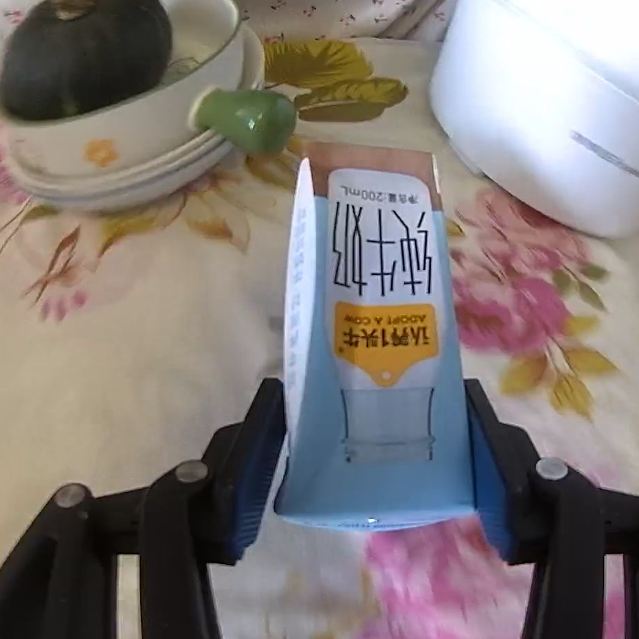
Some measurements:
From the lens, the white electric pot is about 18.8 cm away.
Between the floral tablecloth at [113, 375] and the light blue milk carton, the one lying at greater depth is the floral tablecloth.
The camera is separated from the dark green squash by 13.6 cm.
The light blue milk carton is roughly 4.4 cm across.
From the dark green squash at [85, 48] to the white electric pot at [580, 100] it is 24.6 cm.
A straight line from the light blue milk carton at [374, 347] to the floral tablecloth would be 12.4 cm long.
